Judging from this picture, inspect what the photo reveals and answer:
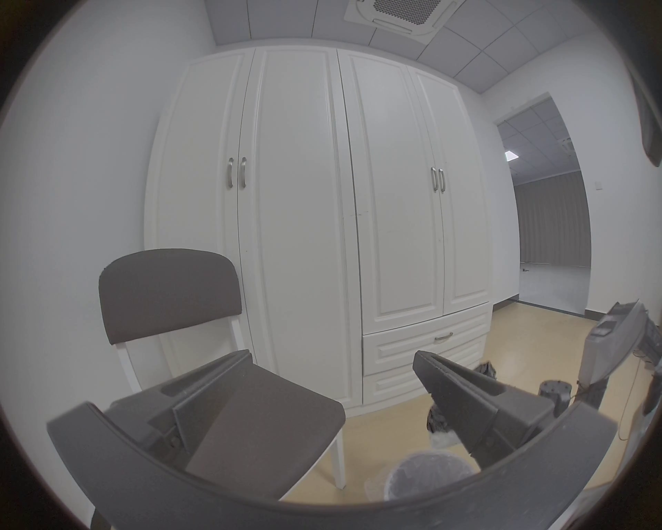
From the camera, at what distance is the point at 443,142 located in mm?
659

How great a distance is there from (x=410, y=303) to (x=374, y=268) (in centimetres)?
22.0

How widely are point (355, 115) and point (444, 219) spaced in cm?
57.3

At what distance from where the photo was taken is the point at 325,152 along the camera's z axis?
1.872 ft

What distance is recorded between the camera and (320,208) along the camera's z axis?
0.583 meters

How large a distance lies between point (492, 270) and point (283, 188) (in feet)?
3.568

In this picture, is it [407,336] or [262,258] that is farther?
[407,336]

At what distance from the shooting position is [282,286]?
578 mm

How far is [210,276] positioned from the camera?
0.445 meters

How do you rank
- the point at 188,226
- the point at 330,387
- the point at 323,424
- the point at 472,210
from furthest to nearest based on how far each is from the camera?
1. the point at 472,210
2. the point at 330,387
3. the point at 188,226
4. the point at 323,424

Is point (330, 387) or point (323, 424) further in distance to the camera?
point (330, 387)

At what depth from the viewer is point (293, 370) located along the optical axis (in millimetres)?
604

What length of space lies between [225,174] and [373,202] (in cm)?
53.0

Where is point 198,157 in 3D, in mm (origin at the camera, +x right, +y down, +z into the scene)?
(-472, -385, 487)

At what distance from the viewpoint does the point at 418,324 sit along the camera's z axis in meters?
0.676

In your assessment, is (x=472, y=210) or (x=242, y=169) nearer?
(x=242, y=169)

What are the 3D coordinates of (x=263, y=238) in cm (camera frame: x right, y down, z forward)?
(-21.8, -8.7, 55.5)

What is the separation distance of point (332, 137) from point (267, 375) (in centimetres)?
81.1

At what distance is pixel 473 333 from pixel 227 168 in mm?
1328

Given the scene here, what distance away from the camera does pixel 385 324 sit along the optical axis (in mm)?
655

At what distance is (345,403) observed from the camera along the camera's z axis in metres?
0.652

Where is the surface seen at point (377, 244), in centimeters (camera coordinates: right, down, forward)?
(16.7, -7.4, 62.9)

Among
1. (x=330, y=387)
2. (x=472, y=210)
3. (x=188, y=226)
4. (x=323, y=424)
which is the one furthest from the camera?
(x=472, y=210)
